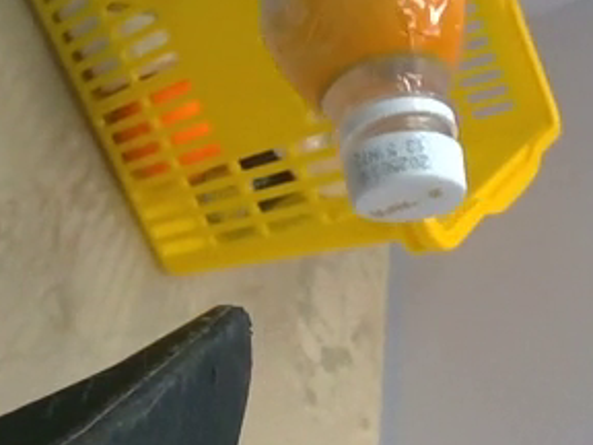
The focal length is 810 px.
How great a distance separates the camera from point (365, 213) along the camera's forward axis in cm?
20.1

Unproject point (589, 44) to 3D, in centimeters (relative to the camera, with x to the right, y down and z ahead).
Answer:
(32.5, -20.0, 86.2)

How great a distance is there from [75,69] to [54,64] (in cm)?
2.2

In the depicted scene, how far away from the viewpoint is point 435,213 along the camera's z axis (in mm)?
206

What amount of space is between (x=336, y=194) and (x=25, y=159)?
209 mm

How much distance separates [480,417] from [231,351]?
641 millimetres

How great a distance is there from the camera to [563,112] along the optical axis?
33.15 inches

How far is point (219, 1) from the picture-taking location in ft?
1.629

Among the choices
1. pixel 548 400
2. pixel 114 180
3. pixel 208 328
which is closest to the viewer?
pixel 208 328

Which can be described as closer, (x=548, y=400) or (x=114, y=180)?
(x=114, y=180)

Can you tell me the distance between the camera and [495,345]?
76.2cm

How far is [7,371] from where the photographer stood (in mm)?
516

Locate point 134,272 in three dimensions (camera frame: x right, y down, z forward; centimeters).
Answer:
(-11.2, 3.6, 61.0)

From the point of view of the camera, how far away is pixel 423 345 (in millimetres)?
819

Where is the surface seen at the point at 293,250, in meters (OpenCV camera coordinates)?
(0.000, 0.018, 0.539)

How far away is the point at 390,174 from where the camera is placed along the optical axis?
0.190 m

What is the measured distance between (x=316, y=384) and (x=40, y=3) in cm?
37.6

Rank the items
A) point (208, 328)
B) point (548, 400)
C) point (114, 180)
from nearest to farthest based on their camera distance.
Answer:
point (208, 328)
point (114, 180)
point (548, 400)

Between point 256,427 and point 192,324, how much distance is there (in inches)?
21.30

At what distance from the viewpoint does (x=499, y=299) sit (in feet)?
2.571

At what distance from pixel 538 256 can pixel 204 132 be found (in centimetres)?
38.6
